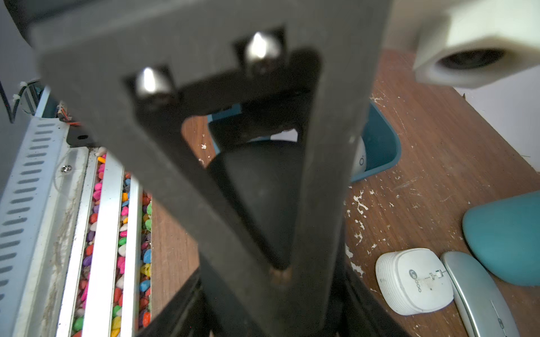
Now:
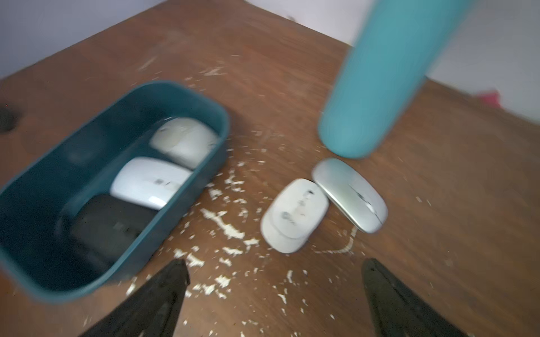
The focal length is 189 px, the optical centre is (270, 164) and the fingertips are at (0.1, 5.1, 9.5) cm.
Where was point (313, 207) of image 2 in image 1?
[440, 291]
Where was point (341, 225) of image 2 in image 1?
[454, 333]
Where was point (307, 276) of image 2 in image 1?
out of view
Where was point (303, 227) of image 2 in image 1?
[425, 300]
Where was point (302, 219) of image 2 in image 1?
[427, 293]
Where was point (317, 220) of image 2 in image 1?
[441, 306]
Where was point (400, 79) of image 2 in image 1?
out of view
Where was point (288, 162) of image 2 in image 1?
[417, 224]
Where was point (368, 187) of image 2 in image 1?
[510, 318]
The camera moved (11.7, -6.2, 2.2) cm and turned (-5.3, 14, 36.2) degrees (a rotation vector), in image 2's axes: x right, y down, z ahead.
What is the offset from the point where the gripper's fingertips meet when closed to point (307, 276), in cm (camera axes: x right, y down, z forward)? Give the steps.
Match in image 1: out of view, so can't triangulate
Depth ≈ 22.8 cm
Right of the camera ≈ 4.4 cm
Down from the camera ≈ 12.6 cm
Offset = (right, down, depth) - fingertips = (4.4, 12.6, 22.8) - (0.1, 5.1, 9.5) = (4.3, 7.5, 13.3) cm
Would closing now pinch that exact spot? no
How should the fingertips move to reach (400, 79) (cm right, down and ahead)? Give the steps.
Match in image 1: out of view, so can't triangulate
Depth ≈ 19.5 cm
Right of the camera ≈ 13.4 cm
Down from the camera ≈ -8.2 cm
Offset = (right, down, depth) - fingertips = (13.4, -8.2, 19.5) - (0.1, 5.1, 9.5) = (13.3, -13.3, 10.0) cm
Would closing now pinch that exact spot? no
